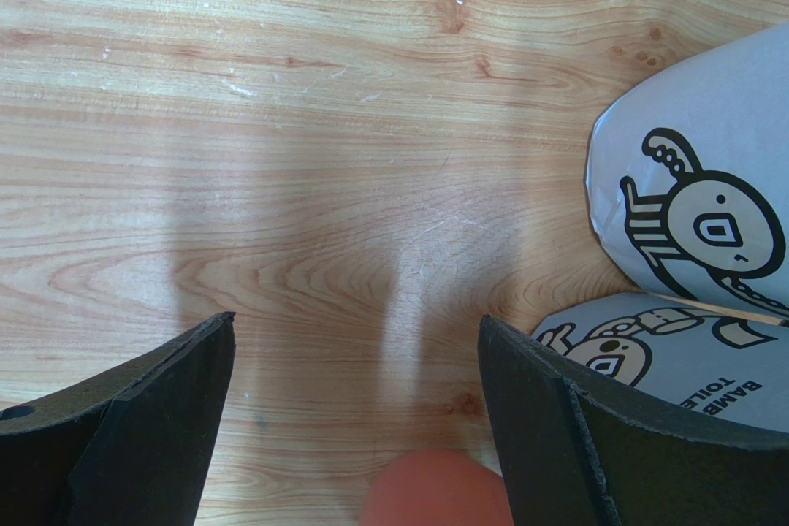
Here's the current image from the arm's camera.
(1) tcp to the grey printed roll at column 703, row 170 along the approach axis, how far
Solution: 3.4 centimetres
(2) For alignment with the grey printed roll at column 703, row 170, is a left correction of the hand required? Answer yes or no.
Solution: no
